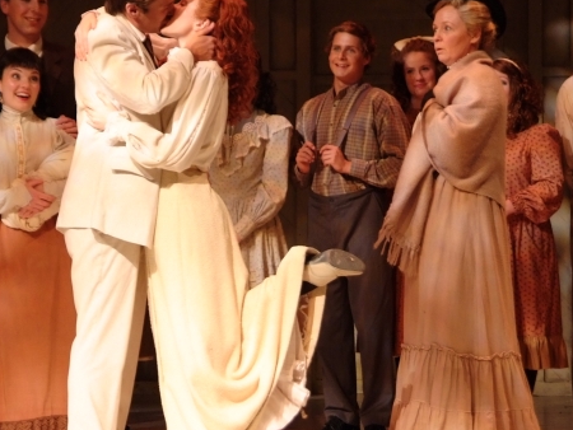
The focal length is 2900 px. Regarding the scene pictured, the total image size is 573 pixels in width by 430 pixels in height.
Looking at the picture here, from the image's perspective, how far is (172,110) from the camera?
30.9ft

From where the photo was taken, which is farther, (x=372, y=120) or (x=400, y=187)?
(x=372, y=120)

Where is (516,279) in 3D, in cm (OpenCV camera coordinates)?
(95, 27, 1206)

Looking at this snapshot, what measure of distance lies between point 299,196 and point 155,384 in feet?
4.29

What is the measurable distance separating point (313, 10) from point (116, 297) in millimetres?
6859

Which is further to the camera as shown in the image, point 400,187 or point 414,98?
point 414,98

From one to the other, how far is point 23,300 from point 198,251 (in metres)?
2.24

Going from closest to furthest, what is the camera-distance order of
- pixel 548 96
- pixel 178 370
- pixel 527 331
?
pixel 178 370, pixel 527 331, pixel 548 96

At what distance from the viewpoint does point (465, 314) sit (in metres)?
9.94

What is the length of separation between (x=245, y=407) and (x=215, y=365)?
16 centimetres

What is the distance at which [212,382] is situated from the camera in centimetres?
914

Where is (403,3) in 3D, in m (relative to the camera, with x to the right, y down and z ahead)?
(0.64, -1.17, 15.98)

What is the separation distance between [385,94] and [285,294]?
3.19 metres

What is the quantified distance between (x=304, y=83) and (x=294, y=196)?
633 millimetres

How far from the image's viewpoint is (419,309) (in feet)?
33.2

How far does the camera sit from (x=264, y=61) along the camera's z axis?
1600 centimetres

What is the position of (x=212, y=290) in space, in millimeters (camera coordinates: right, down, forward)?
(-237, 241, 9230)

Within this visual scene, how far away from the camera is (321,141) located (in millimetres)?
12532

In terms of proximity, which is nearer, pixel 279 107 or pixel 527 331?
pixel 527 331

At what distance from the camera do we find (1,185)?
11.5 m

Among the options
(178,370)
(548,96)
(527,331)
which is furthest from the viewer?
(548,96)

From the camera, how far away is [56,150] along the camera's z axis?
38.0ft

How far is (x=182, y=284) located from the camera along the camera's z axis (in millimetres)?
9212
